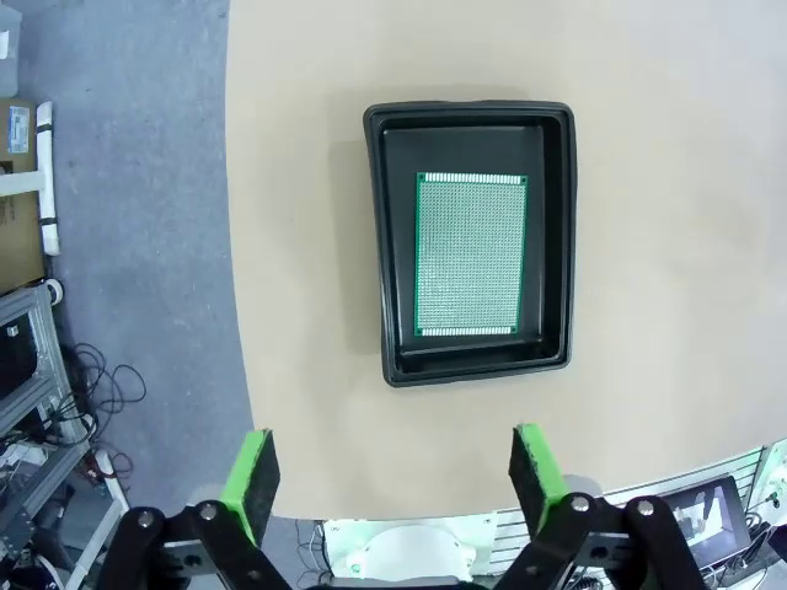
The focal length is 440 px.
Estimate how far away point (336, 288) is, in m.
0.32
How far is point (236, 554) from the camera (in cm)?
9.3
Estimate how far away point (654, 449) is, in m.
0.39
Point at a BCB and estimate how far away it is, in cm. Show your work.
Position in the image: (471, 252)
Endpoints: (469, 334), (471, 173)
Apparent span = √((471 - 469)² + (334 - 173)²) = 161 px
Actual span ≈ 11.9 cm
Depth = focal length × actual span / apparent span = 440 × 11.9 / 161 = 32.5 cm
